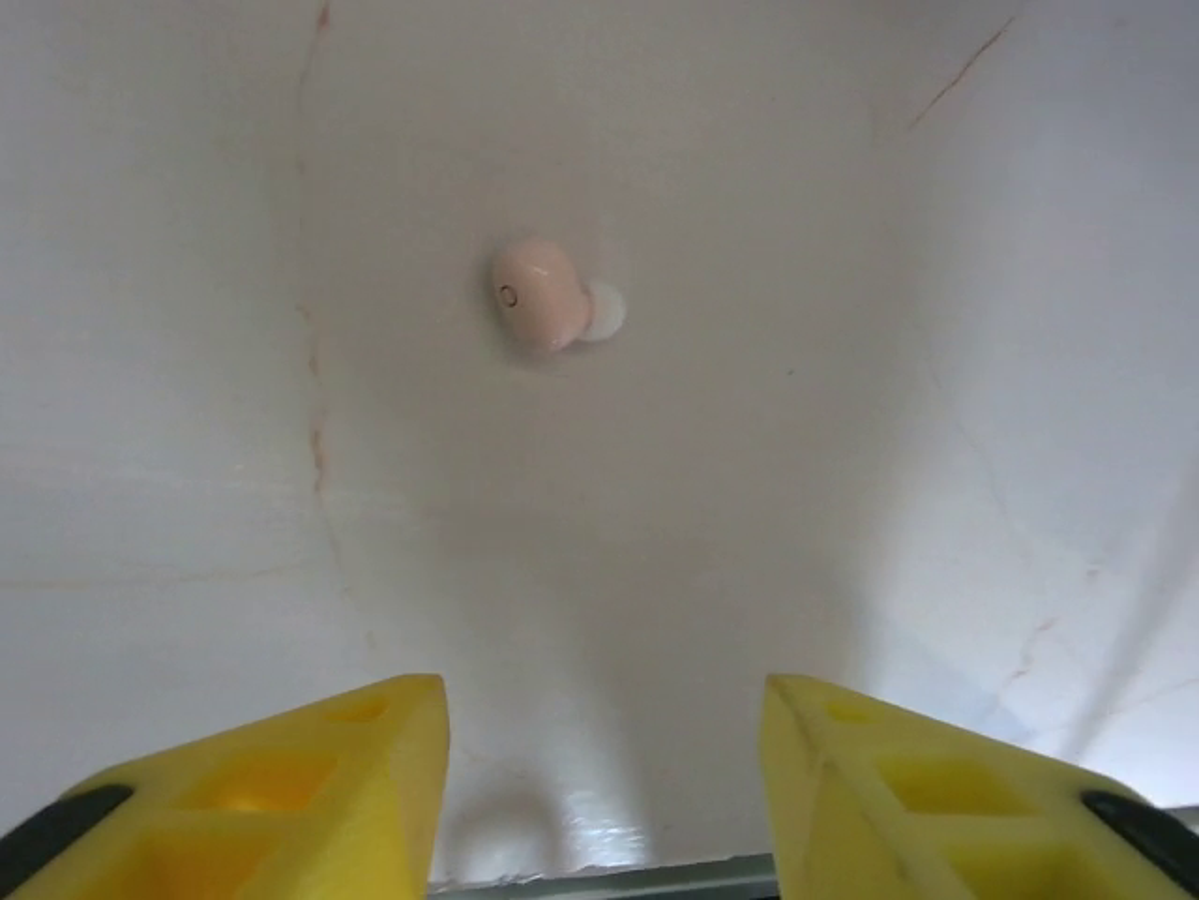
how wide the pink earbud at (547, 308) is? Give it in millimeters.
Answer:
17 millimeters
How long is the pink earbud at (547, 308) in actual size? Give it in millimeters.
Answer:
27 millimeters
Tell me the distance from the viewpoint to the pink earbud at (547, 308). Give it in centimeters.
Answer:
14.3 centimeters
